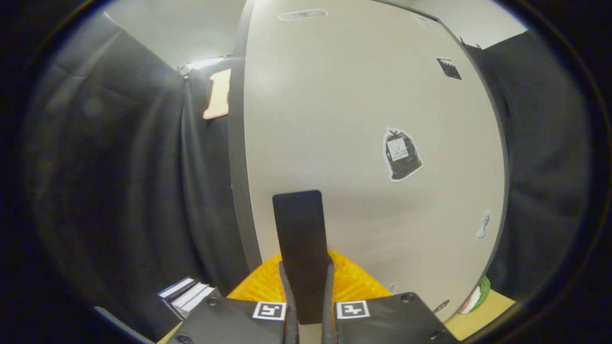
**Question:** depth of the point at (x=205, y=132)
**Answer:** 74.9 cm

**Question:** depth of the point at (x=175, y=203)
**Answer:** 67.7 cm

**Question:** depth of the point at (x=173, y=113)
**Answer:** 74.2 cm

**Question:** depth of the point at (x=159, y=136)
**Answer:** 66.3 cm

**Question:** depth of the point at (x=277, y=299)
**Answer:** 7.5 cm

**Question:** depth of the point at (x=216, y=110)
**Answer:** 73.9 cm

